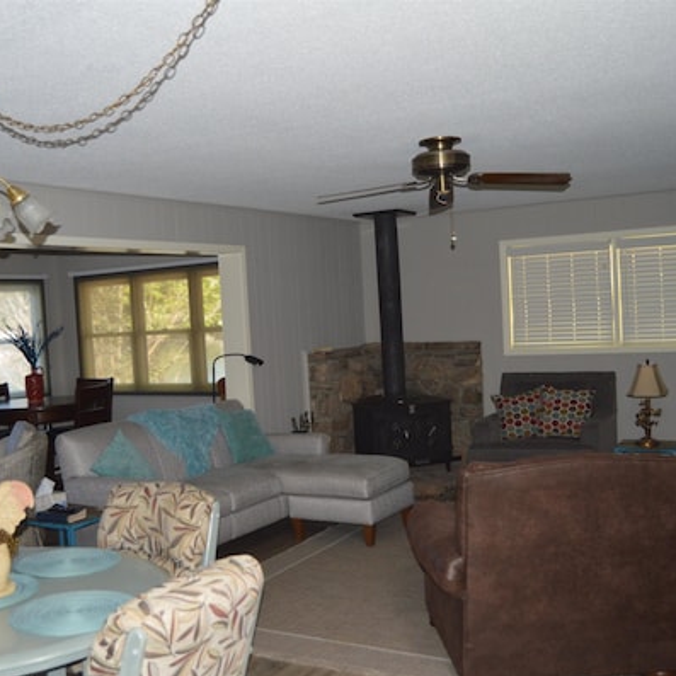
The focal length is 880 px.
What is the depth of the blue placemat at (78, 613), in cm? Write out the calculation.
Edges: (10, 614), (130, 601)
Physical size ≈ 34.4 cm
Size in the image = √((130 − 10)² + (614 − 601)²) = 121 px
Distance from the camera = focal length × physical size ÷ size in the image = 880 × 34.4 ÷ 121 = 250.2 cm
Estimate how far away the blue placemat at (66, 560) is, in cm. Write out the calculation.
Edges: (13, 564), (120, 559)
Physical size ≈ 37.0 cm
Size in the image = √((120 − 13)² + (564 − 559)²) = 107 px
Distance from the camera = focal length × physical size ÷ size in the image = 880 × 37.0 ÷ 107 = 304.3 cm
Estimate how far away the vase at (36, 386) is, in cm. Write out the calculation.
Edges: (33, 369), (36, 407)
Physical size ≈ 34.5 cm
Size in the image = √((36 − 33)² + (407 − 369)²) = 38 px
Distance from the camera = focal length × physical size ÷ size in the image = 880 × 34.5 ÷ 38 = 798.9 cm
